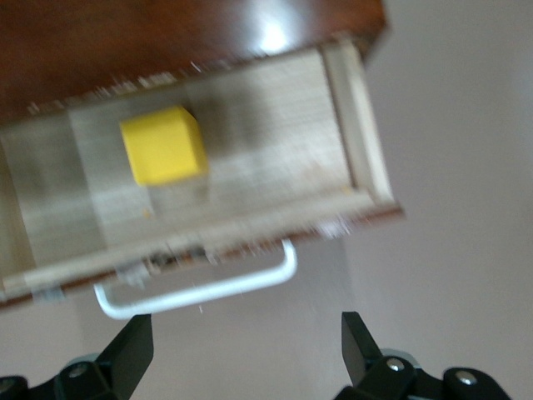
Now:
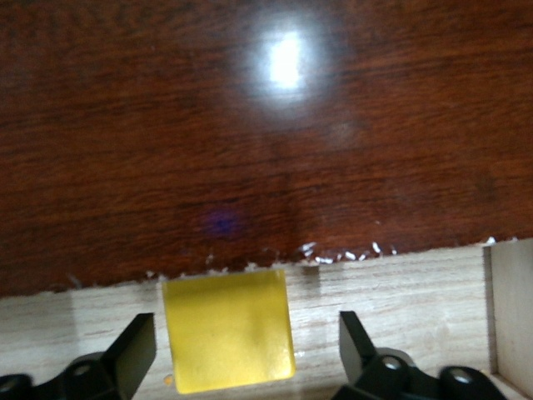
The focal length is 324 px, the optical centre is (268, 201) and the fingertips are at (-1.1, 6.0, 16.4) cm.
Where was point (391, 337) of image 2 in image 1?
[281, 173]
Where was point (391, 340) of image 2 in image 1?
[281, 175]
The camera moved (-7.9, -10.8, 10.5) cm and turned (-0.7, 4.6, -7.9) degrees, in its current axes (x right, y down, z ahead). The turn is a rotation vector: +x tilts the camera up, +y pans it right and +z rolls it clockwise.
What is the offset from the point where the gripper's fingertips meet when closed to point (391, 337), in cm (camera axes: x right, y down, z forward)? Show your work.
Match in image 1: (281, 173)
Lens distortion: small
Corrected for the turn = (281, 173) rotated by (0.7, -4.6, 7.9) degrees = (259, 169)
Shift in y = 169 - 337 = -168 px
Pixels from centre = 169 - 201 = -32 px
Depth = (focal length * move down - pixels from centre * move ahead) / shift = (324 * (-10.8) - (-32) * 10.5) / (-168) = (-3499.2 - (-336)) / (-168) = -3163.2 / (-168) = 18.8 cm
Right of the camera = (x - centre x) * depth / focal length = (391 - 268) * 18.8 / 324 = 7.1 cm
Down from the camera = (y - centre y) * depth / focal length = (337 - 201) * 18.8 / 324 = 7.9 cm
Offset = (right, down, depth) - fingertips = (7.1, 7.9, 18.8) - (-1.1, 6.0, 16.4) = (8.2, 1.9, 2.4) cm
Between the fingers? no
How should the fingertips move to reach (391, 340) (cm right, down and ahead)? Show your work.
Match in image 1: (281, 175)
Lens distortion: small
Corrected for the turn = (281, 175) rotated by (0.7, -4.6, 7.9) degrees = (259, 171)
Shift in y = 171 - 340 = -169 px
Pixels from centre = 171 - 201 = -30 px
Depth = (focal length * move down - pixels from centre * move ahead) / shift = (324 * (-10.8) - (-30) * 10.5) / (-169) = (-3499.2 - (-315)) / (-169) = -3184.2 / (-169) = 18.8 cm
Right of the camera = (x - centre x) * depth / focal length = (391 - 268) * 18.8 / 324 = 7.1 cm
Down from the camera = (y - centre y) * depth / focal length = (340 - 201) * 18.8 / 324 = 8.1 cm
Offset = (right, down, depth) - fingertips = (7.1, 8.1, 18.8) - (-1.1, 6.0, 16.4) = (8.2, 2.1, 2.4) cm
Between the fingers? no
